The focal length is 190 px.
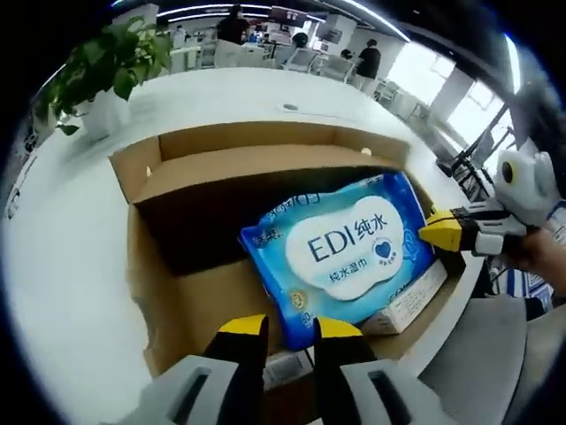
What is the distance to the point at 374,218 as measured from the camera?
152 mm

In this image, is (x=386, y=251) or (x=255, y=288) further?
(x=255, y=288)

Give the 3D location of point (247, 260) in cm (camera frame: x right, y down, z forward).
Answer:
(-4.5, 3.0, 18.1)

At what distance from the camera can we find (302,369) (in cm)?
11.3

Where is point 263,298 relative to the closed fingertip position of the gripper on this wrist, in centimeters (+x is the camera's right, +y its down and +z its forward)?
(-2.5, 1.3, 4.1)

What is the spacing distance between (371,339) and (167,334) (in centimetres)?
15.8

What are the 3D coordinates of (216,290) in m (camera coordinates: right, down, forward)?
(-0.071, 0.056, 0.158)

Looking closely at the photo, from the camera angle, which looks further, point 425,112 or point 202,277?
point 425,112

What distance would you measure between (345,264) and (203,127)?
23.9 cm

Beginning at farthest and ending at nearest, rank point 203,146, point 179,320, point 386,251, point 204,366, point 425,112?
1. point 425,112
2. point 203,146
3. point 386,251
4. point 179,320
5. point 204,366

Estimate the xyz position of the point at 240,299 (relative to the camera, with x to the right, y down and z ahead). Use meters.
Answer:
(-0.048, 0.064, 0.160)

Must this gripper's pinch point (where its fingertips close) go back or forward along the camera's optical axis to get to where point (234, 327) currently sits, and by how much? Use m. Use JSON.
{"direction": "back", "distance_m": 0.039}

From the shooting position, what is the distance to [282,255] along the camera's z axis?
0.438 feet

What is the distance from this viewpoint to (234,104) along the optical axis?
36.2 cm

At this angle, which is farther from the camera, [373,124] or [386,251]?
[373,124]

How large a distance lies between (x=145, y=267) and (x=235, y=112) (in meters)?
0.38

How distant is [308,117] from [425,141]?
2240mm

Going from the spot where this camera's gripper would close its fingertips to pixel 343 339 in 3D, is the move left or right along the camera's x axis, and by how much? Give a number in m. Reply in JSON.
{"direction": "right", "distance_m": 0.029}

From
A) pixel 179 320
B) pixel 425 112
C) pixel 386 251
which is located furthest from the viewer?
pixel 425 112

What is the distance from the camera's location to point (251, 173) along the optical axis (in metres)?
0.13

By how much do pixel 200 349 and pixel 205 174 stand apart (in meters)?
0.15

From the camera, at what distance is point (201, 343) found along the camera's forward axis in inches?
5.06

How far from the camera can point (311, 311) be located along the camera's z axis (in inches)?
4.90

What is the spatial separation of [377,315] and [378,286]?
0.082 ft

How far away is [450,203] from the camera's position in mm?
415

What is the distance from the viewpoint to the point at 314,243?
0.14 meters

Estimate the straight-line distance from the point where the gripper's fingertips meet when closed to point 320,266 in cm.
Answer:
3.5
